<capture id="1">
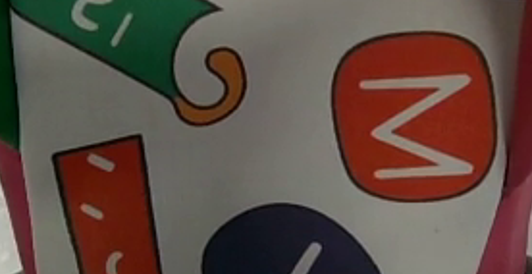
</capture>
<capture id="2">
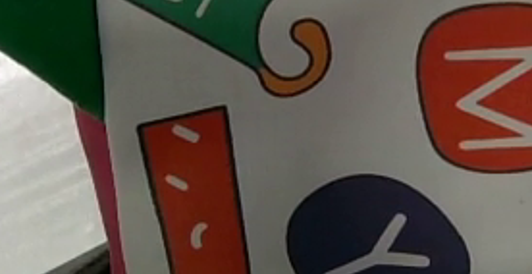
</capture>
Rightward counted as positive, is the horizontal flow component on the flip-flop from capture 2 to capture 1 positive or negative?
negative
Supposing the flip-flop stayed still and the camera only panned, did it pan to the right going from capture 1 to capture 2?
no
